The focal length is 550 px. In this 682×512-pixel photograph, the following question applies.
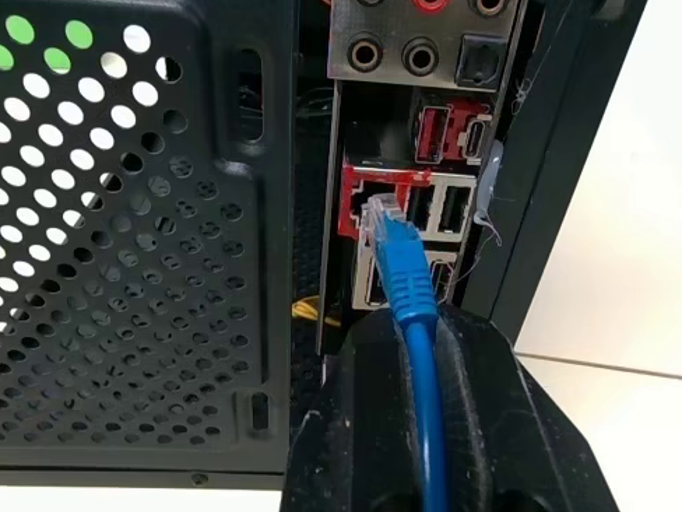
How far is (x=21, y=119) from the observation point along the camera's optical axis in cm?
11.7

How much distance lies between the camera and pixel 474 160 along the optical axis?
0.128 m

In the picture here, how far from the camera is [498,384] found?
0.068 m

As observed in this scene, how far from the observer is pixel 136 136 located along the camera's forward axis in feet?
0.394

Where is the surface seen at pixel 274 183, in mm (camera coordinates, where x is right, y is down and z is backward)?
(-15, -17, -129)

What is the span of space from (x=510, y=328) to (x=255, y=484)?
4.36 inches

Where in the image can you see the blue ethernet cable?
[408, 284]

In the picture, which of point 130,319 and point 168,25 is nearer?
point 168,25

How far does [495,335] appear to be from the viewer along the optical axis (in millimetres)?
76

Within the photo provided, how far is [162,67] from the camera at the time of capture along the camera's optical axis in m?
0.112

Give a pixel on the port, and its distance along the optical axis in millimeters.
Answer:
[364,196], 132 millimeters

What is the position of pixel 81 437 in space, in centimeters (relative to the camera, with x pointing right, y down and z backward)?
(-8.4, 5.9, -17.9)

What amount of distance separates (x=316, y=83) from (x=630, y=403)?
0.215 metres

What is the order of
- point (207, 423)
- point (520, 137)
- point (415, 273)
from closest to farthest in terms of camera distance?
point (415, 273)
point (520, 137)
point (207, 423)

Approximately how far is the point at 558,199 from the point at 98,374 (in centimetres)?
13.6

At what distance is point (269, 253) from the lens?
0.459 ft

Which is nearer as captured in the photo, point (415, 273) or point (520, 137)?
point (415, 273)

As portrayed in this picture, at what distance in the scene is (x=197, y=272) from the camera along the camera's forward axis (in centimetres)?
14.2

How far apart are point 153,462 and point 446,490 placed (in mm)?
152
